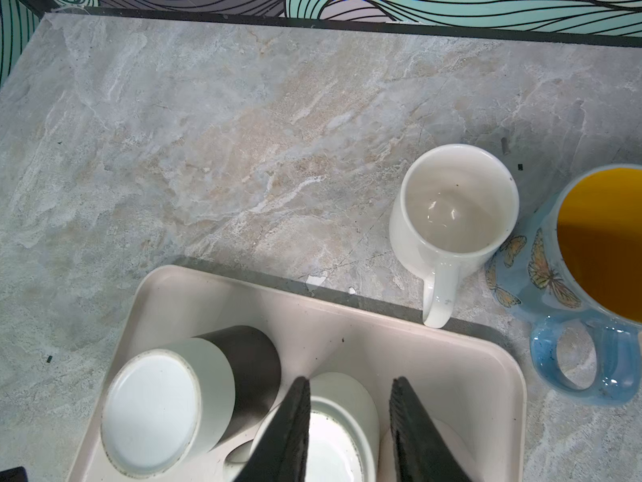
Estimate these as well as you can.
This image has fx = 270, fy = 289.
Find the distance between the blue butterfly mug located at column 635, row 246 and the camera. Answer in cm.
16.4
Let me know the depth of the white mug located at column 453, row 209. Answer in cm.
26.4
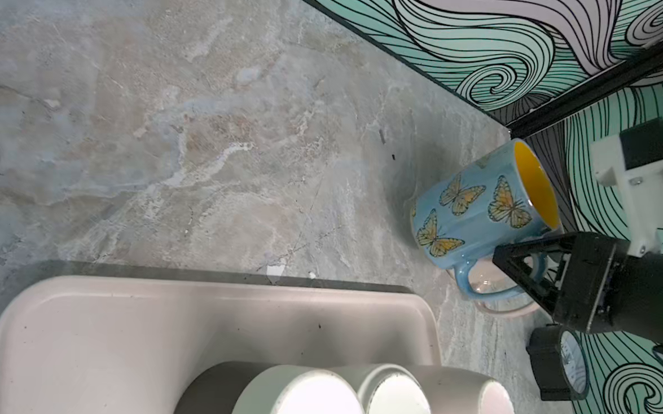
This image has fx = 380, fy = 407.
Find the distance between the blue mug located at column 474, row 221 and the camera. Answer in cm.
35.5
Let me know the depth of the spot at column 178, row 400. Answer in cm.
23.3
